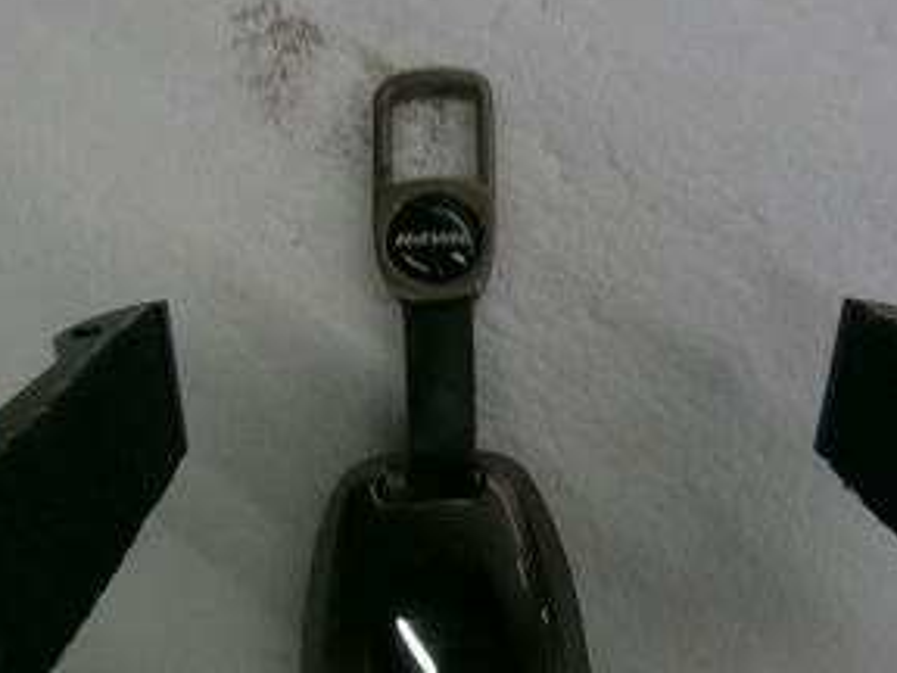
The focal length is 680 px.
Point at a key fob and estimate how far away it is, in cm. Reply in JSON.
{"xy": [443, 596], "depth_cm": 9.1}
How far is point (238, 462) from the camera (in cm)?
11.6
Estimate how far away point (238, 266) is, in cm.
12.2
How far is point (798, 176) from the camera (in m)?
0.120
